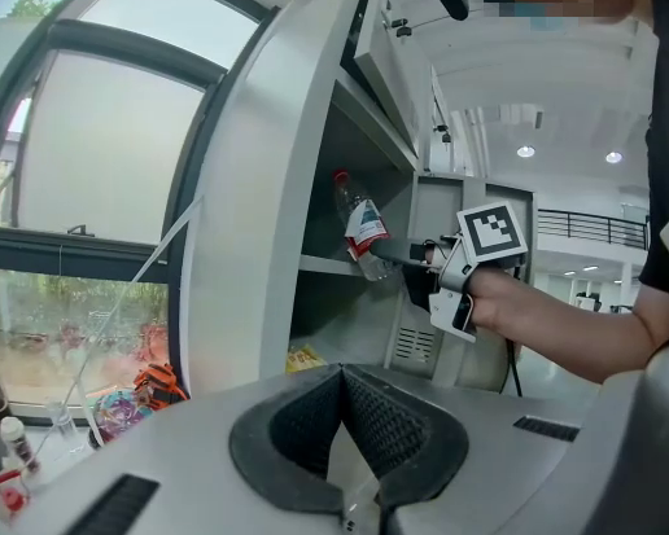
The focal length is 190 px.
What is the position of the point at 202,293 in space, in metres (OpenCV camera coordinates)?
(-0.248, 0.048, 0.329)

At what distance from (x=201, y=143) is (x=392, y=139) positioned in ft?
2.410

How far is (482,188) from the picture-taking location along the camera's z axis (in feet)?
1.023

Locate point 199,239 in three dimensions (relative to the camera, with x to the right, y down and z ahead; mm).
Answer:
(-317, -68, 406)

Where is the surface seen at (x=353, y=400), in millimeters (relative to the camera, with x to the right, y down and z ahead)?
(10, 71, 91)

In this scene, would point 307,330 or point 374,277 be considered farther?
point 307,330

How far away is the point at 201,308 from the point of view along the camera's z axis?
13.01 inches

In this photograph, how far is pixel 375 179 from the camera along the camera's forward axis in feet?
1.481

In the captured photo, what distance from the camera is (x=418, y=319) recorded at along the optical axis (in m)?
0.360

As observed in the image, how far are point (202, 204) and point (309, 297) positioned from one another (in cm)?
37.9

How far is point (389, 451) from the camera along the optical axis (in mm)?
64

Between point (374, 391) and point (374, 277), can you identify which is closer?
point (374, 391)

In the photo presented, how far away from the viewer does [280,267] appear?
0.167 meters

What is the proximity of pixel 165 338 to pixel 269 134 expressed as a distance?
0.910 metres

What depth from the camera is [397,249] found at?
0.250 meters

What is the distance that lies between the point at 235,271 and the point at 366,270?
18.5 centimetres

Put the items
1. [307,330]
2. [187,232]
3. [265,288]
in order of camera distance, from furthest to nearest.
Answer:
[187,232] > [307,330] > [265,288]

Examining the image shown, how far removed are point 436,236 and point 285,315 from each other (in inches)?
12.61

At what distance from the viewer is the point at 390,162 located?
39.5cm

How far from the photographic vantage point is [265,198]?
179 millimetres

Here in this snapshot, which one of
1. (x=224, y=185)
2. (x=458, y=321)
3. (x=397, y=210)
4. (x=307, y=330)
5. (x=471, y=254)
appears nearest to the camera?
(x=471, y=254)

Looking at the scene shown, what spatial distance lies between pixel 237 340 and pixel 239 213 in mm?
150

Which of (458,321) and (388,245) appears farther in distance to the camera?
(388,245)
